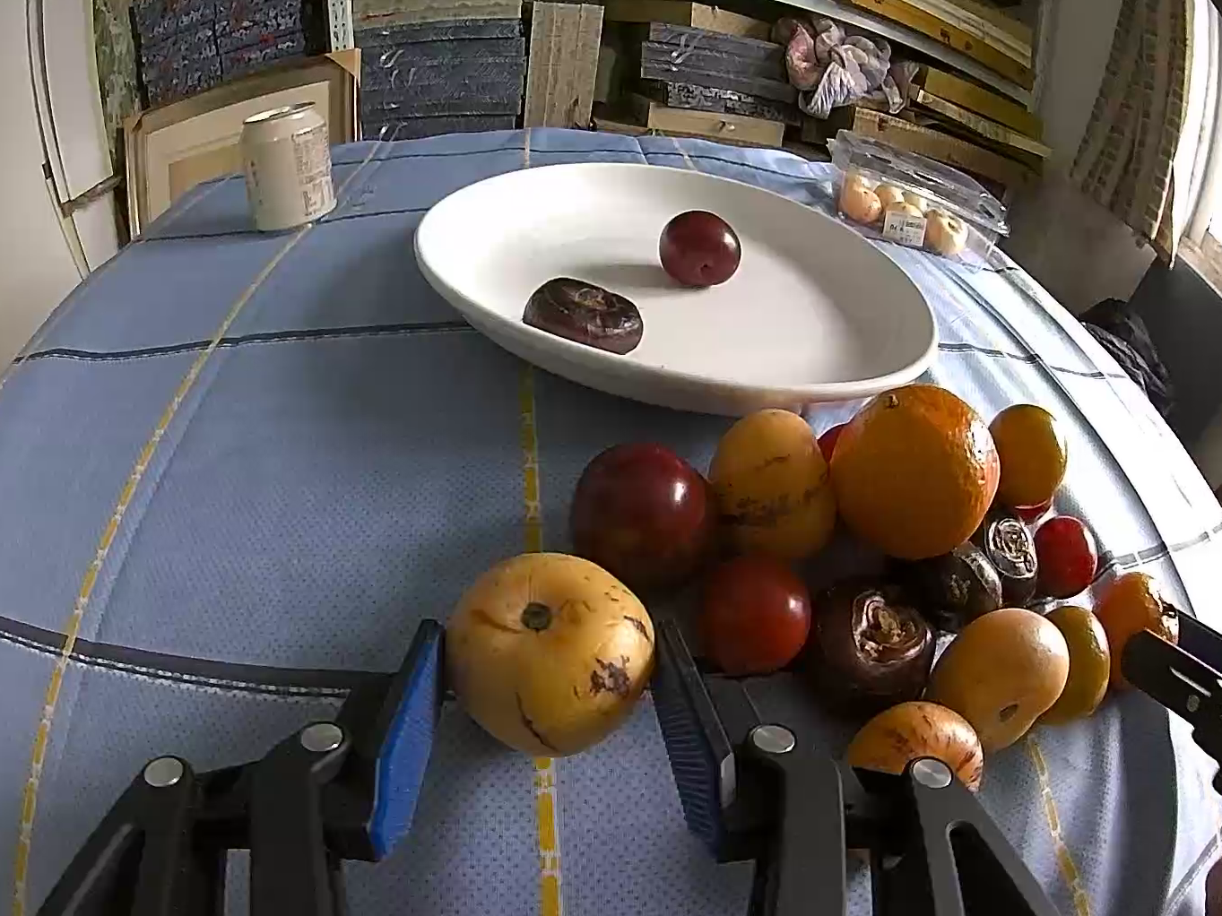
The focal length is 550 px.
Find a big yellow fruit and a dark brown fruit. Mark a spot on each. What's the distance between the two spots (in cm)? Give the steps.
Big yellow fruit: pixel (549, 642), depth: about 10.0 cm
Dark brown fruit: pixel (574, 310), depth: about 19.0 cm
Offset in the image plane: about 9.4 cm
Depth offset = 19.0 - 10.0 = 9.0 cm
Total distance = sqrt(offset in the image plane^2 + depth offset^2) = sqrt(9.4^2 + 9.0^2) = 13.0 cm
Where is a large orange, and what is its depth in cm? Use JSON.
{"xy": [913, 463], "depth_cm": 11.0}
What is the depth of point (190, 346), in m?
0.232
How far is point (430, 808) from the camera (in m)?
0.111
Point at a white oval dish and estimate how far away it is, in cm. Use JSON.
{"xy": [818, 318], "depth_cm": 25.2}
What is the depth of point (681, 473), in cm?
13.6
